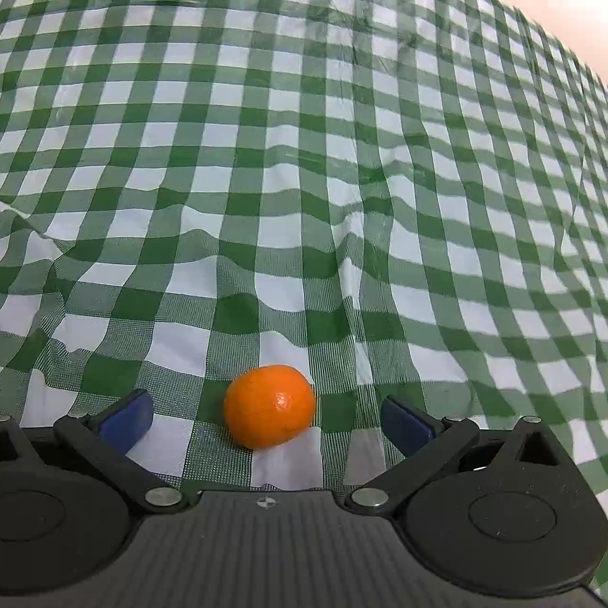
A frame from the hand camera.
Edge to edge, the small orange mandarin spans 1.5 inches.
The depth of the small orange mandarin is 5.2 inches.
